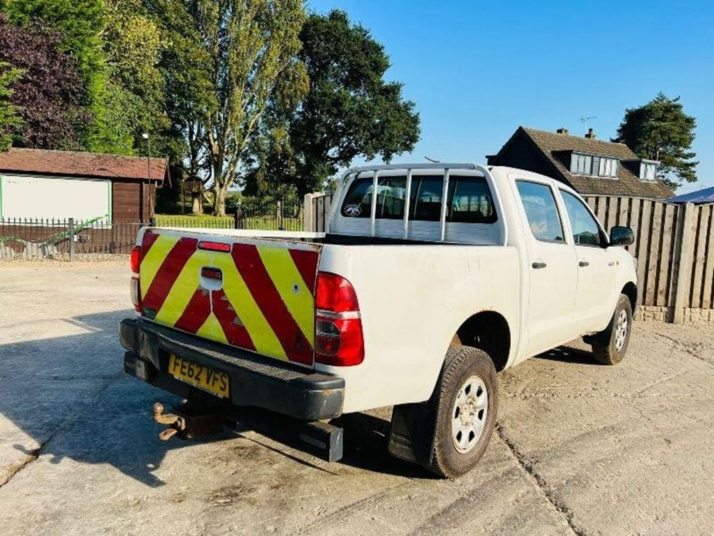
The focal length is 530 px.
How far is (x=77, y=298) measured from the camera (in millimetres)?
9539

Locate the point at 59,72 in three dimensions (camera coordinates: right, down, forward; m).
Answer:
(-13.21, -8.67, 23.70)

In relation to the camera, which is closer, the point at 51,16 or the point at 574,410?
the point at 574,410

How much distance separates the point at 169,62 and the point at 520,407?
3525cm

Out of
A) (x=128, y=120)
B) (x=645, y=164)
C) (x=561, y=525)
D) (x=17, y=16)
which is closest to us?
(x=561, y=525)

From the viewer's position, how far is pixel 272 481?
129 inches

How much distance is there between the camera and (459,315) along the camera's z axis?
313 centimetres

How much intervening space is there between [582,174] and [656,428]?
113 feet

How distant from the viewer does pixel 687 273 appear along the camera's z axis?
8.37 m

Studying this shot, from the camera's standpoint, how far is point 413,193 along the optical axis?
462 cm

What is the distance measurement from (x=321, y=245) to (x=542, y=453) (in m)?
2.33

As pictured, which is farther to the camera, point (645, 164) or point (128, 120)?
point (645, 164)

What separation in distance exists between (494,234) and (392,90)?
4126 cm

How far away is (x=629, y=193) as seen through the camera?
36.6 m

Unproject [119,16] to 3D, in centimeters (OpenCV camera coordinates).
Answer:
(-1356, -1439, 3055)

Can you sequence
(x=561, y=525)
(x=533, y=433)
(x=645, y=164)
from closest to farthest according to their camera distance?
(x=561, y=525), (x=533, y=433), (x=645, y=164)

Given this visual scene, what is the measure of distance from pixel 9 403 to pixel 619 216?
8.37m

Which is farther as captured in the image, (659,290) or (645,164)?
(645,164)

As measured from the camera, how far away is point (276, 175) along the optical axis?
4025cm

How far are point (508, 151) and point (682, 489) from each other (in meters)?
38.3

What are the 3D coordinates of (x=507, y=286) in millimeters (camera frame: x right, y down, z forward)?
(1012, 122, 3602)

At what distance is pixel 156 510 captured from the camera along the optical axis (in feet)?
9.53

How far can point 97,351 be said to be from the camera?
6020mm
